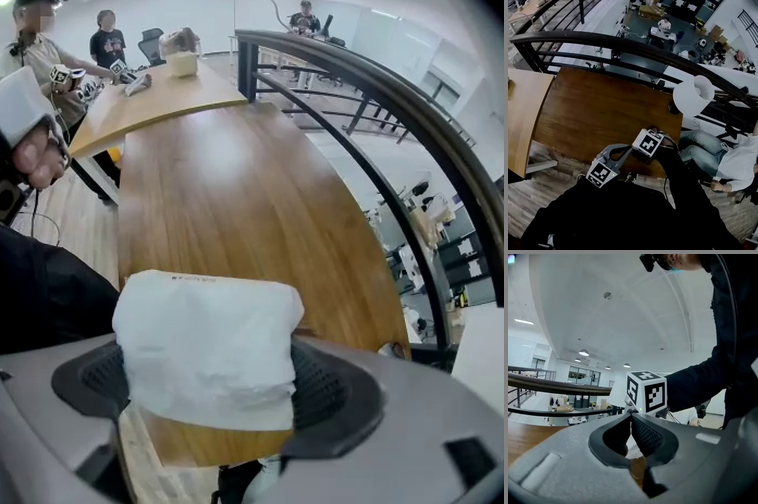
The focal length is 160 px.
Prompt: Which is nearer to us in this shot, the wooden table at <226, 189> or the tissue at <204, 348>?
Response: tissue

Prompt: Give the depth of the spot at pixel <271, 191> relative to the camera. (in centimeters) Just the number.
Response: 39.7

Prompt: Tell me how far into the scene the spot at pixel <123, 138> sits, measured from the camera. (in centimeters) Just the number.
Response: 46.5

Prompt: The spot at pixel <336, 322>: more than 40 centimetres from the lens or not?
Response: no

